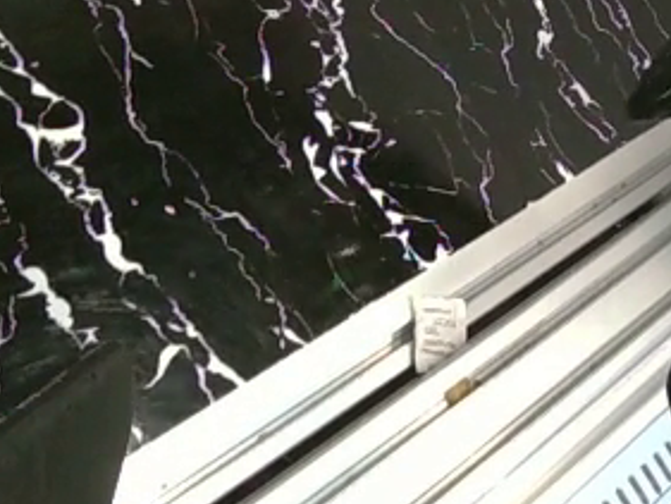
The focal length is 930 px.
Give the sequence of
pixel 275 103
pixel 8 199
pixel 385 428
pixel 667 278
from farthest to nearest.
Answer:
pixel 667 278, pixel 275 103, pixel 385 428, pixel 8 199

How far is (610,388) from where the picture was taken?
1.569ft

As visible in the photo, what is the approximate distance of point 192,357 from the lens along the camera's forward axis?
15.64 inches

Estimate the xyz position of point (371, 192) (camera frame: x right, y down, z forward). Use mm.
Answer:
(18, -29, 457)

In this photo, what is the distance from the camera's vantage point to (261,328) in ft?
1.355

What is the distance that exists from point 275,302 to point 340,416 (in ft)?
0.194

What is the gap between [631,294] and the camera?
504 mm

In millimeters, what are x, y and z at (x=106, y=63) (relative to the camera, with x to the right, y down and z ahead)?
(-101, -84, 423)

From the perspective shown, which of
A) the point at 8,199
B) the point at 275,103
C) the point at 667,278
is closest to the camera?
the point at 8,199

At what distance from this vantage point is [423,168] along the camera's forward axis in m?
0.474

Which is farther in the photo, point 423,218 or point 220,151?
point 423,218

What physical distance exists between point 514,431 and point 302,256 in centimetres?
13.4

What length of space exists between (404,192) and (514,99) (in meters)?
0.099

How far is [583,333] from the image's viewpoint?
0.483 metres

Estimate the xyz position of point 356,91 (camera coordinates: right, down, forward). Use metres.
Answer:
(0.011, -0.081, 0.472)

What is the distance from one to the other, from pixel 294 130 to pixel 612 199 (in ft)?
0.640

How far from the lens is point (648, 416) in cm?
48.2

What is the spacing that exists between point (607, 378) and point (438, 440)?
110 mm

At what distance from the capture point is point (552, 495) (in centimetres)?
44.4

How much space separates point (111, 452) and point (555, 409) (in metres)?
0.354

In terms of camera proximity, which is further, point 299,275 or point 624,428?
point 624,428

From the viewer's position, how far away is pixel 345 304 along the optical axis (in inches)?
17.04
